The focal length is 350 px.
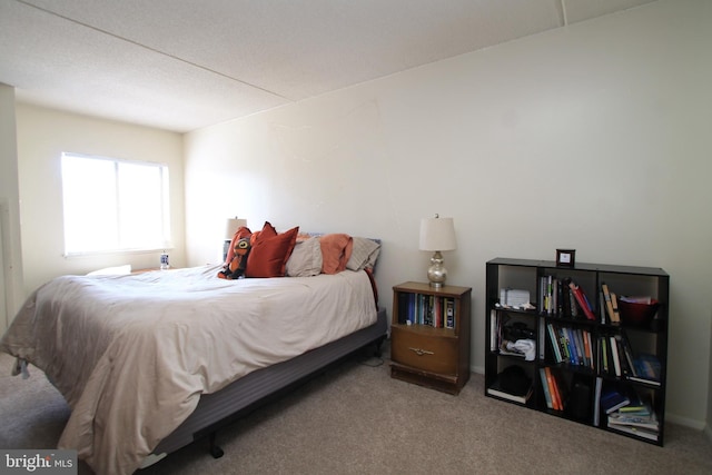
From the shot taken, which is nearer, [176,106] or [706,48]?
[706,48]

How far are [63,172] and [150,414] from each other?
3936mm

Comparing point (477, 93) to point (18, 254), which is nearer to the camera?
point (477, 93)

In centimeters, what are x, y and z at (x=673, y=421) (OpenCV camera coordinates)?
(189, 109, 206)

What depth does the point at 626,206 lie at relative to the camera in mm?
2148

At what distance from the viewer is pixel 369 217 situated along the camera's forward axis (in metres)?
3.26

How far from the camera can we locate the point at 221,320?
1780mm

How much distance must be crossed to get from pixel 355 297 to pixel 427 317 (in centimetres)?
58

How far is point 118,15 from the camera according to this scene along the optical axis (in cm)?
215

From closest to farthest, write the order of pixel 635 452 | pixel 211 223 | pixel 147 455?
pixel 147 455, pixel 635 452, pixel 211 223

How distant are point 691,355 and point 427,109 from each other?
7.79 feet

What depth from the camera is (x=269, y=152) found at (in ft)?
13.2

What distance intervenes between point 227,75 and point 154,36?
0.71m

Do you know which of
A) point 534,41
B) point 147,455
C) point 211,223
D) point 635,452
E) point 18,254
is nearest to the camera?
point 147,455

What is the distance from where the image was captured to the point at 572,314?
2109mm

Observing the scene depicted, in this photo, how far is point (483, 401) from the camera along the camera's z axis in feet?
7.50

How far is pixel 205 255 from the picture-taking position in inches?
192

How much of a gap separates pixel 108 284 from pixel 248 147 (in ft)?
7.86

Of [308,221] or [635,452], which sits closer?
[635,452]

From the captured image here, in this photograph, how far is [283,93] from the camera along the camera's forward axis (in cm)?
352

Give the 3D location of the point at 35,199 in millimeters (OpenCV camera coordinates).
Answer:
(-3518, -415, 3795)

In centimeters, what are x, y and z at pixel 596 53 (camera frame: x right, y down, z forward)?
(154, -117, 221)

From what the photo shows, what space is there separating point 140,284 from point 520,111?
2.98 metres
